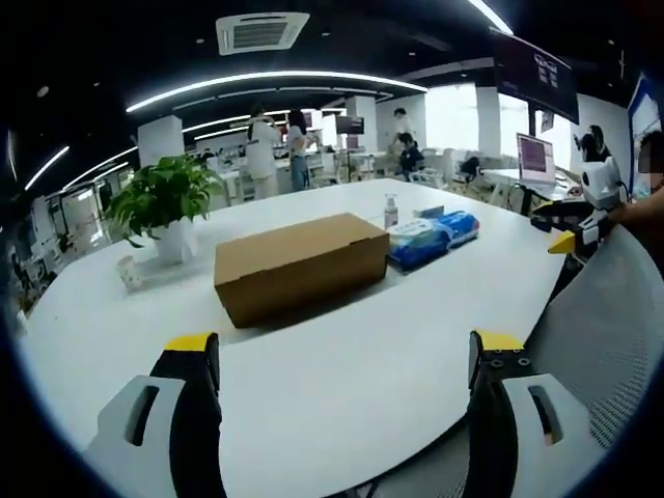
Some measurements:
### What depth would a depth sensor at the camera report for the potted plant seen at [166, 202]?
42.2 cm

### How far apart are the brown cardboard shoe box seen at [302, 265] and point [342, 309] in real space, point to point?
9.9 cm

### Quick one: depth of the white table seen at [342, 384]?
22.1 cm

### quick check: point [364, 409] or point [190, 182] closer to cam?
point [364, 409]

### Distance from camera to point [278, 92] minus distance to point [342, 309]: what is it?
456.1 cm

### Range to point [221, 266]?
31.2 cm

